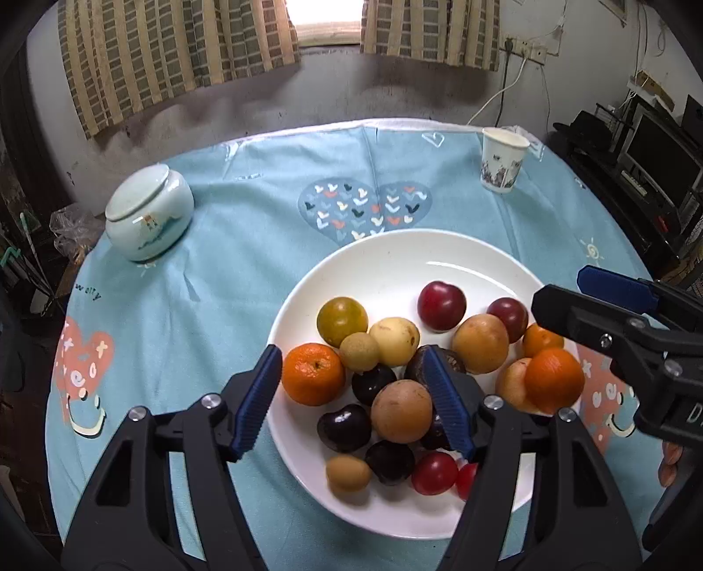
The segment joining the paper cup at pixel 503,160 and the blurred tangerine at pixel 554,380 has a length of 292 millimetres.
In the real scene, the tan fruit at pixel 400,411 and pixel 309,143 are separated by 417 millimetres, point to point.
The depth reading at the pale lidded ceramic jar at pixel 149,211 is 241 millimetres.
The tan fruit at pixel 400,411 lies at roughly 137 millimetres from the camera.
